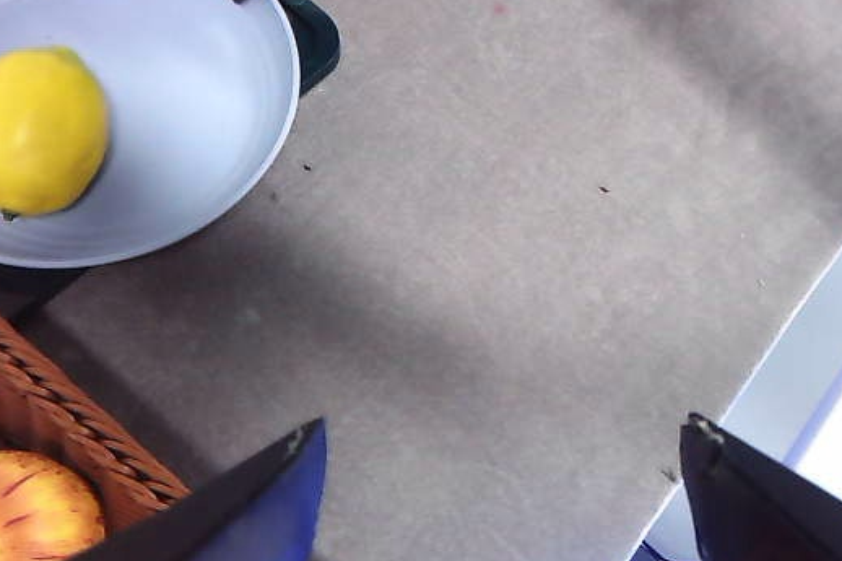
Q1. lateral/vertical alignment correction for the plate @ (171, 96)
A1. About 0.180 metres left and 0.031 metres up.

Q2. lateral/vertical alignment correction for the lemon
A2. About 0.208 metres left and 0.024 metres up.

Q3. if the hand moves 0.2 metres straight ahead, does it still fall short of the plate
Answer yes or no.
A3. yes

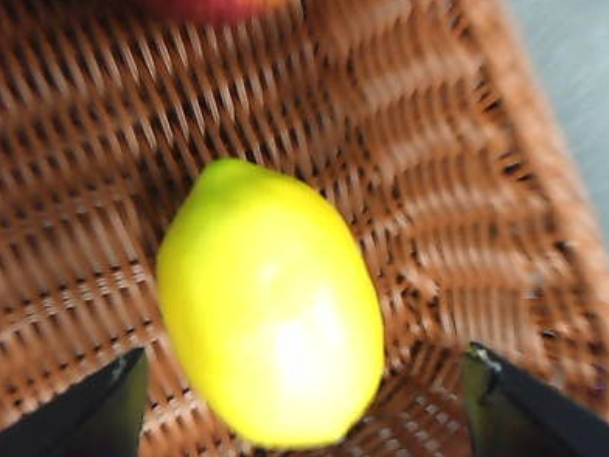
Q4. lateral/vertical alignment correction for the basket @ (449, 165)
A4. About 0.043 metres right and 0.014 metres up.

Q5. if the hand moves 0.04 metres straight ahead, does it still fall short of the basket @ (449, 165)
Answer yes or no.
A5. yes

